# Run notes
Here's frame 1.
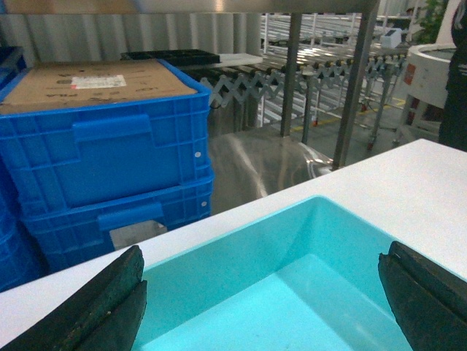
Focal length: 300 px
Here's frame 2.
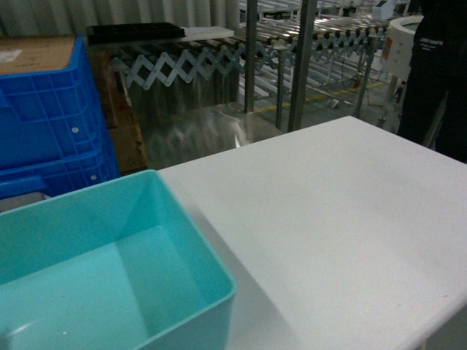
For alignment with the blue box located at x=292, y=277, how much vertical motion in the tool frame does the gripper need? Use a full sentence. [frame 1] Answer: For the arm to point straight at the blue box located at x=292, y=277, its up/down shift in the gripper's own frame is 9.7 inches down.
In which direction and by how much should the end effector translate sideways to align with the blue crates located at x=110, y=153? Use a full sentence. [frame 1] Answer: The off-center distance of the blue crates located at x=110, y=153 from the gripper centerline is 8.1 inches left.
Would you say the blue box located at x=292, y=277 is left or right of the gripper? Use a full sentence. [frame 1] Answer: To bring the tool in line with the blue box located at x=292, y=277, nudge it right.
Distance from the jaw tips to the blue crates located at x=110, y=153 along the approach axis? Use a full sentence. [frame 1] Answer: Along the gripper's pointing direction, the blue crates located at x=110, y=153 lie ahead of the fingertips by 13.4 inches.
